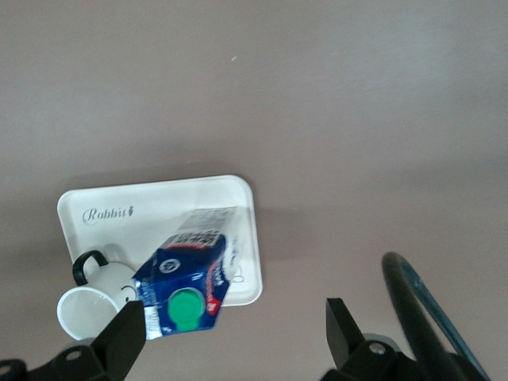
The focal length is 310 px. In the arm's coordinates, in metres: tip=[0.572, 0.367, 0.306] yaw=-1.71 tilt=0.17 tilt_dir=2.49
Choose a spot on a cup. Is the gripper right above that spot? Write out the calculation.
Cup: at (90, 305)
Where the gripper would land: (263, 177)
Error right in the picture ≈ -0.273 m
Error up in the picture ≈ -0.198 m
Picture right, in the arm's axes = (cos(yaw), sin(yaw)) = (cos(-1.71), sin(-1.71)) = (-0.139, -0.990)
Picture up, in the arm's axes = (-sin(yaw), cos(yaw)) = (0.990, -0.139)
Move = error right × picture right + error up × picture up = -0.273 × (-0.139, -0.990) + (-0.198) × (0.990, -0.139) = (-0.158, 0.298) m
Target = tip + move = (0.572, 0.367) + (-0.158, 0.298) = (0.414, 0.665) m
Distance to move = √((-0.158)² + 0.298²) = 0.337 m
Lined up (within 0.02 m)? 0.337 ≥ 0.02, so no
